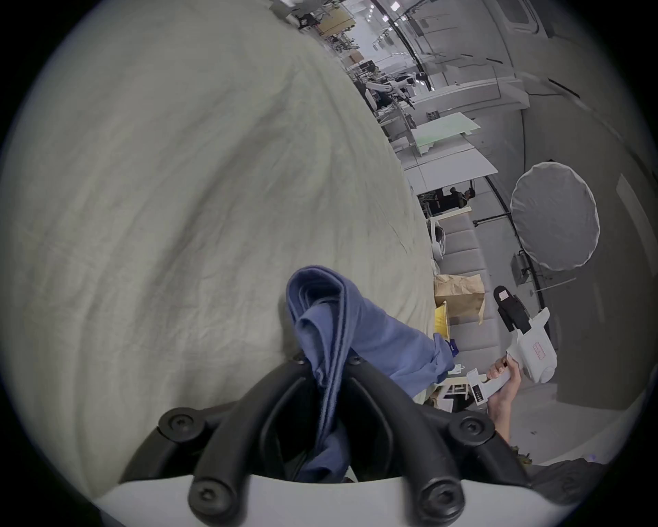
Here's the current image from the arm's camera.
Operator: How far are the spot at pixel 361,195 and the spot at pixel 382,300 from each other? Report lengths in cm. Leave out the unit.
Robot: 17.3
Operator: I'd like the distance from the camera to the spot at pixel 429,133. Report lengths in cm. Leave out the unit.
Robot: 303.7
Operator: How far from the camera would you say the spot at pixel 382,300 is? Report lengths in cm. Leave out the unit.
Robot: 29.0
Operator: what depth is the spot at pixel 327,201 at
Report lengths in cm. Leave out the unit.
Robot: 21.7
